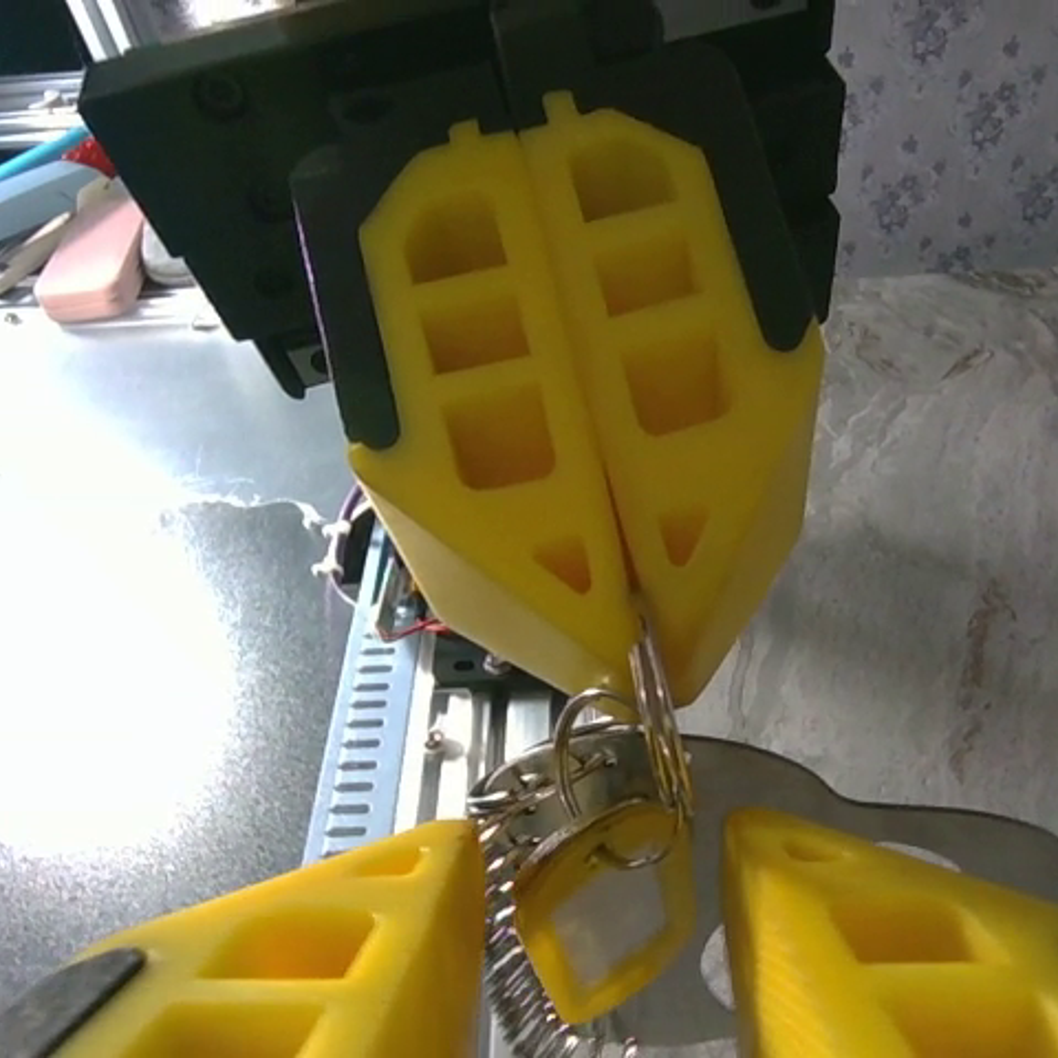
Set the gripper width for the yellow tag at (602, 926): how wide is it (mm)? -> 20 mm
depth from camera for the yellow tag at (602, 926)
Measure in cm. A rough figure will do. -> 9 cm
